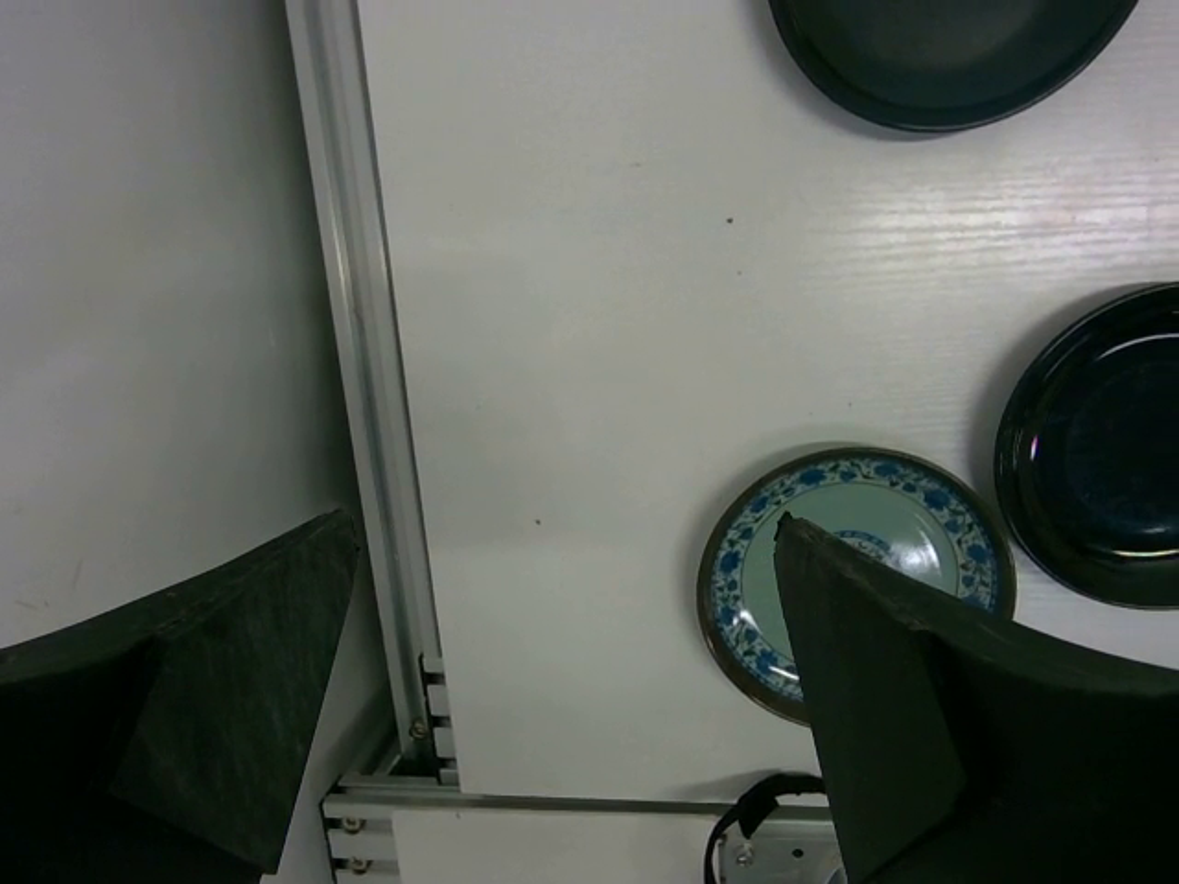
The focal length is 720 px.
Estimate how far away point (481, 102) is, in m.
0.337
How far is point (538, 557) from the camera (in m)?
0.386
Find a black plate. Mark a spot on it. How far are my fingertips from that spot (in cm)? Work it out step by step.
Where the fingertips would meet: at (563, 532), depth ≈ 14.9 cm
Black plate: at (1087, 450), depth ≈ 33.0 cm
Ahead = object depth - fingertip depth = 33.0 - 14.9 = 18.1 cm
Right of the fingertips ≈ 23.3 cm
Down from the fingertips ≈ -1.5 cm
Straight-line distance = sqrt(ahead^2 + right^2 + down^2) = sqrt(18.1^2 + 23.3^2 + (-1.5)^2) = 29.5 cm
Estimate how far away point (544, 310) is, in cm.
35.6
